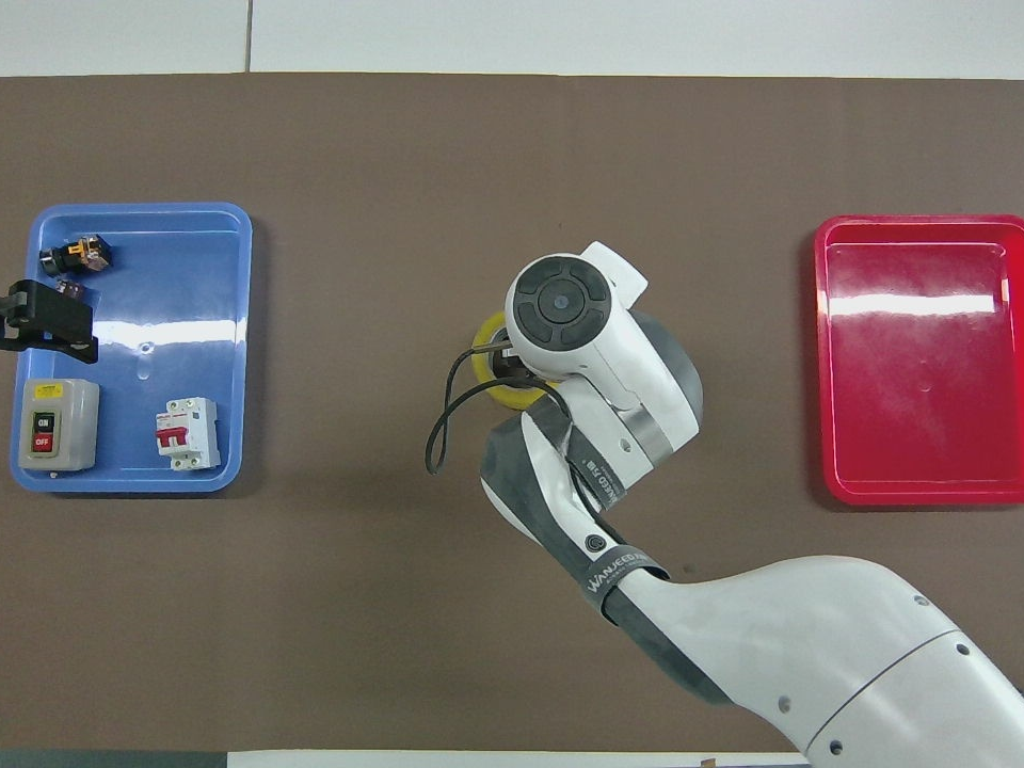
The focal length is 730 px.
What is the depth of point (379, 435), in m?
0.849
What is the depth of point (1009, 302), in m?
0.858
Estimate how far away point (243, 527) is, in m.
0.838
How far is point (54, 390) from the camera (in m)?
0.804
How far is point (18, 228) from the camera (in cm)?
87.5
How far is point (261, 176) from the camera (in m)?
0.885
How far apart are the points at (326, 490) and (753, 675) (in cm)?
58.0
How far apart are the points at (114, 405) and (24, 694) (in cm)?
33.2
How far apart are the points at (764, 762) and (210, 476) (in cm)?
69.3
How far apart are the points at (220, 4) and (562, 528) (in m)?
0.827
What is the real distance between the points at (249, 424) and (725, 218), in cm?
60.9
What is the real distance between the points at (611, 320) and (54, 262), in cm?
71.1
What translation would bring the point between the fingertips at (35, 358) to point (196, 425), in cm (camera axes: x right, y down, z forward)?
1.5, 6.4, 22.7
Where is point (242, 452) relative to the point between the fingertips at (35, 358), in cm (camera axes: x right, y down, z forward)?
5.5, 9.6, 25.1
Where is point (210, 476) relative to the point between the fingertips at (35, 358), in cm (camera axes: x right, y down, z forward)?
2.1, 12.2, 24.8
